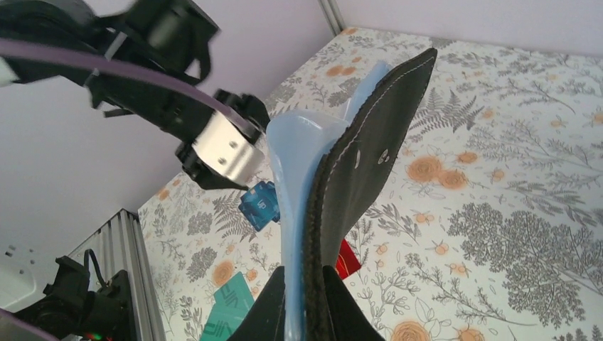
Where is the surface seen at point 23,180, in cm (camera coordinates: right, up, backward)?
(-57.2, -1.4, -61.9)

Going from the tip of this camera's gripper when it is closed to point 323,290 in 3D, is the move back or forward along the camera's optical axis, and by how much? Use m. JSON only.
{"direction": "back", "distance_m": 0.017}

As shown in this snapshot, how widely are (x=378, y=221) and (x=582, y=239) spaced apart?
0.205 meters

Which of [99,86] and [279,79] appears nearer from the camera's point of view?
[99,86]

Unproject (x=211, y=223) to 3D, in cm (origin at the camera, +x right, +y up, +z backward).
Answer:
(-16.9, -9.3, -56.5)

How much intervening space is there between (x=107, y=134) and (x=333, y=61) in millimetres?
535

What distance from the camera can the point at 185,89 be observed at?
0.943 ft

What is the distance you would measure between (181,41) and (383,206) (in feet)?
1.018

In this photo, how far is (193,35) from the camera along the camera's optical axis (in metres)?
0.281

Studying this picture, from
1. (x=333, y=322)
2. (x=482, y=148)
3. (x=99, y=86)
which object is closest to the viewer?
(x=333, y=322)

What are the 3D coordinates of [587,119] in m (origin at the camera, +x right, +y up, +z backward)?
(0.339, 0.064, -0.361)

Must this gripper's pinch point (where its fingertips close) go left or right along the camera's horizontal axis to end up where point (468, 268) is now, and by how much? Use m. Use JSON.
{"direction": "right", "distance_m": 0.176}

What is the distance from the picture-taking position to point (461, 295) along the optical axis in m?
0.311

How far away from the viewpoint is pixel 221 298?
0.449 meters

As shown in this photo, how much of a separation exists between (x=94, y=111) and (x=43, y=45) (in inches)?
17.82

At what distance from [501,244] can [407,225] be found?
10.2 centimetres

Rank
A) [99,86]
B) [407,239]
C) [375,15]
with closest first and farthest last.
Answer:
[99,86], [407,239], [375,15]

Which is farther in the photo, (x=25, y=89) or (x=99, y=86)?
(x=25, y=89)

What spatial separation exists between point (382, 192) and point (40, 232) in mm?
754

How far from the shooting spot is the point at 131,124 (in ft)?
2.225

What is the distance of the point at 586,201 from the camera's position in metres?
0.310

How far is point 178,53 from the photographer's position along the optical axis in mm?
278

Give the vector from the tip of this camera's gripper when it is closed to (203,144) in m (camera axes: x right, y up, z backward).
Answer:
(-0.106, 0.064, -0.223)

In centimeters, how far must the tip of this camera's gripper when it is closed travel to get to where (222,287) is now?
41.0

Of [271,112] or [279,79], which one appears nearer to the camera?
[271,112]

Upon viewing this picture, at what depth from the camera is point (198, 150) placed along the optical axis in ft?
1.063

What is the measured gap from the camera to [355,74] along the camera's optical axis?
64.8 centimetres
